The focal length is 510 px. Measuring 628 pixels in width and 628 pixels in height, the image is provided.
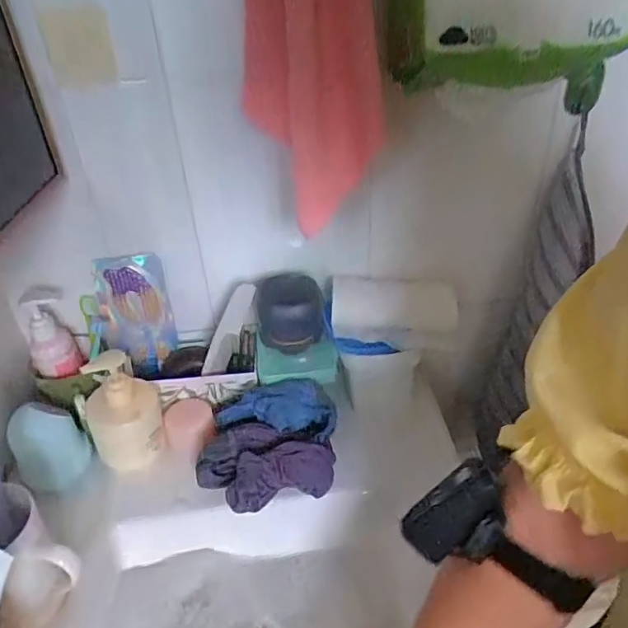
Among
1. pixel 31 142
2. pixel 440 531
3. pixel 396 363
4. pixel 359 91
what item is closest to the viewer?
pixel 440 531

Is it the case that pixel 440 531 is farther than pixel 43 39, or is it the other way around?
pixel 43 39

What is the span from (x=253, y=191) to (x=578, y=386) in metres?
0.51

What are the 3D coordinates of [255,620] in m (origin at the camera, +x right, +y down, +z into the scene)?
(-0.057, 0.296, 0.495)

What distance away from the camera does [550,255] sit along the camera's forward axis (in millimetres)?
605

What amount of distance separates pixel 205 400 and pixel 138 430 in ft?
0.30

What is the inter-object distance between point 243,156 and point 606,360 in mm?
458

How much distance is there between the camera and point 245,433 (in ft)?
1.80

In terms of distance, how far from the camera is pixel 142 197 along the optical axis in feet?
1.97

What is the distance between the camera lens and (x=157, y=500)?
0.57 metres

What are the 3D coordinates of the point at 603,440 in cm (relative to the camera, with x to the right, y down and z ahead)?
(14.9, 6.5, 26.4)

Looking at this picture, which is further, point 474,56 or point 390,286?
point 390,286

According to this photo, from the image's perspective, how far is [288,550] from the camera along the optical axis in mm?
547

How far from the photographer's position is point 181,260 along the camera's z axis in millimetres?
739

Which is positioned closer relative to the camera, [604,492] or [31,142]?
[604,492]

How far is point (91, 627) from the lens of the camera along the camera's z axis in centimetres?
47.2

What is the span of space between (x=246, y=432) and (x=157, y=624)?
195 mm

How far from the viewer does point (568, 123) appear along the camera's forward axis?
585 millimetres

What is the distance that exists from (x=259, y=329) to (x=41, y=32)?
13.77 inches

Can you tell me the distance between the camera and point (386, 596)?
0.49 meters

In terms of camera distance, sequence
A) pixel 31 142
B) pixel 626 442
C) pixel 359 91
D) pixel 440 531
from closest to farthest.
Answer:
pixel 626 442 < pixel 440 531 < pixel 359 91 < pixel 31 142

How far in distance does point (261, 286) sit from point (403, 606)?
35.6cm

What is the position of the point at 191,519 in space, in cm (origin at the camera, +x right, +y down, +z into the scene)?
(-13.1, 22.0, 55.1)
